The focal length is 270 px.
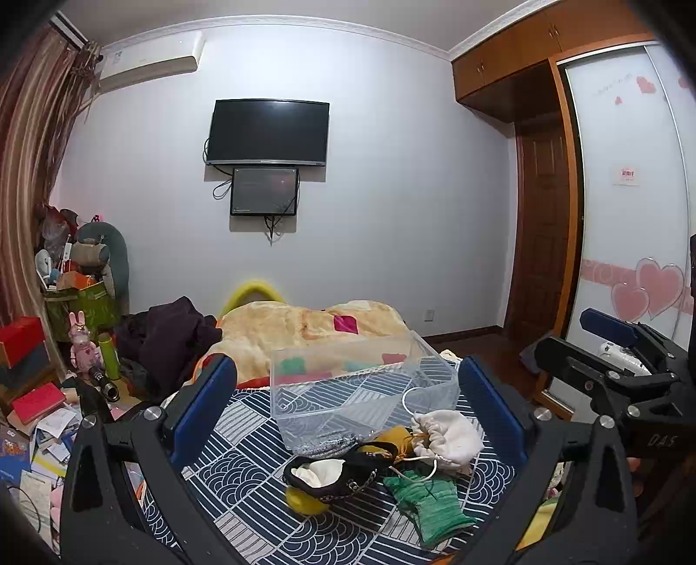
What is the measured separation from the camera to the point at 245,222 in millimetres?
1494

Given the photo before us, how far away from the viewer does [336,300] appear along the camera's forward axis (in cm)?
176.6

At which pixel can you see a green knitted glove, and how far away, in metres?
(429, 504), 0.184 metres

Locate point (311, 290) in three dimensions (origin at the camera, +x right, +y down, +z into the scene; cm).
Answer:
(-23.9, 5.7, 170.4)

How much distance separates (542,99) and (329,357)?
88.80 inches

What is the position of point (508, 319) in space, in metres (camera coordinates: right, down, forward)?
(1.496, 0.360, 2.167)

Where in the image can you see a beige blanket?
[305,330]

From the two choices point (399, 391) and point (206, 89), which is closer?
point (399, 391)

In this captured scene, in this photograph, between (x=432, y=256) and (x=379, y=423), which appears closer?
(x=379, y=423)

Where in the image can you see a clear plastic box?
(361,387)

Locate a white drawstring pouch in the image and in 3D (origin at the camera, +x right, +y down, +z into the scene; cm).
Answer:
(450,437), at (11.4, 17.5, 24.7)

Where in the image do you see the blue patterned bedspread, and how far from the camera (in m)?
[244,474], 0.246 m

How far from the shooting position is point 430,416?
0.266m

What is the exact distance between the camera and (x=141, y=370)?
61.4 cm

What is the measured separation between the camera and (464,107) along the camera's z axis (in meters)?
1.751

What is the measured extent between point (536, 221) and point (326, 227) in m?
1.734

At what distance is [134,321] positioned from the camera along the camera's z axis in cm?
71.3

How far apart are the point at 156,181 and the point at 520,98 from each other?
263.1 centimetres

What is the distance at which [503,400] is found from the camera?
81mm

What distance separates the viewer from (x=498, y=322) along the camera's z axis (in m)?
2.280

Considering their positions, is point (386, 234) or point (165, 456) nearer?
point (165, 456)

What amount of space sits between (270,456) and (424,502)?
199mm
